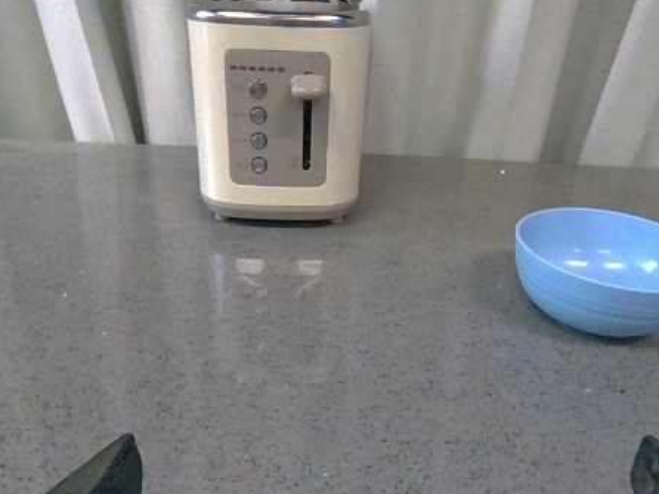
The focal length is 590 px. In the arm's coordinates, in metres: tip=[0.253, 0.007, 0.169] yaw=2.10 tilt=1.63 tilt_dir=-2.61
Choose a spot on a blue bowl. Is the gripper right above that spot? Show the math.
Blue bowl: pixel (616, 269)
Where the gripper would land: below the picture
Error right in the picture ≈ 0.229 m
Error up in the picture ≈ 0.364 m
Picture right, in the arm's axes = (cos(yaw), sin(yaw)) = (cos(2.10), sin(2.10)) = (-0.505, 0.863)
Picture up, in the arm's axes = (-sin(yaw), cos(yaw)) = (-0.863, -0.505)
Move = error right * picture right + error up * picture up = 0.229 * (-0.505, 0.863) + 0.364 * (-0.863, -0.505) = (-0.430, 0.014) m
Target = tip + move = (0.253, 0.007) + (-0.430, 0.014) = (-0.177, 0.021) m
Length of the move = sqrt((-0.430)^2 + 0.014^2) = 0.430 m
Lined up (within 0.02 m)? 0.430 >= 0.02, so no
